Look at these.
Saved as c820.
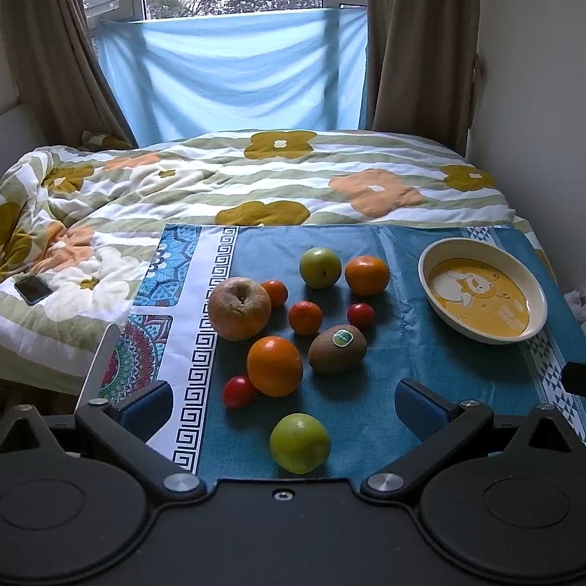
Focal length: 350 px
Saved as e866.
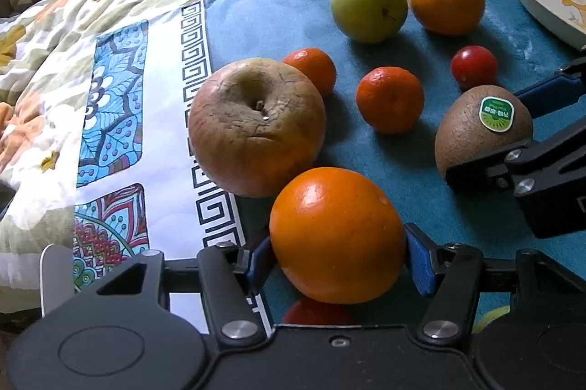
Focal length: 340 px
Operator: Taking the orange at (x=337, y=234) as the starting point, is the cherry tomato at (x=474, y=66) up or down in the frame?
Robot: up
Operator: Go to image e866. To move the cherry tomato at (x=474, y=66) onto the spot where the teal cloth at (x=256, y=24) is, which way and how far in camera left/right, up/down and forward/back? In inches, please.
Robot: 6.2 to the left, 2.1 up and 2.8 forward
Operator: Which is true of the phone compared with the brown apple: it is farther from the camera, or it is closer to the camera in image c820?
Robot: farther
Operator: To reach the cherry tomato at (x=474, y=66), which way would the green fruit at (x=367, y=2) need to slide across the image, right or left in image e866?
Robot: right
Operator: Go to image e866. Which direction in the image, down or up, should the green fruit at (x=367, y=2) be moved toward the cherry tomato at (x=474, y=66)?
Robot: down
